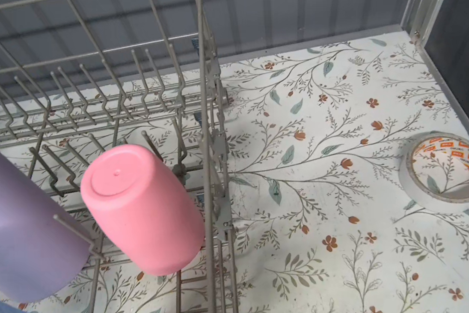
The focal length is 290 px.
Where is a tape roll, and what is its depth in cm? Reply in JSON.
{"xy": [445, 170], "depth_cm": 35.2}
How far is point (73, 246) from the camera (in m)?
0.28
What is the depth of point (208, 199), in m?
0.18
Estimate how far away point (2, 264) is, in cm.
24.1
